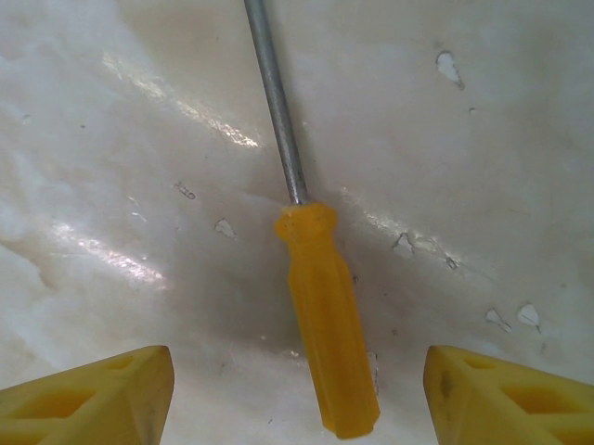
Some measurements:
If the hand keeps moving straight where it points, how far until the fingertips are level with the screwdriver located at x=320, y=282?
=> Estimated 1.5 centimeters.
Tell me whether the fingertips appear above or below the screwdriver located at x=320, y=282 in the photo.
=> In the photo, the fingertips are below the screwdriver located at x=320, y=282.
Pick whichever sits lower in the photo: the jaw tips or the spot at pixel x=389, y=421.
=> In the photo, the spot at pixel x=389, y=421 appears lower than the jaw tips.
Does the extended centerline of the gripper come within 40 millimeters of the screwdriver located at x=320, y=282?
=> Yes
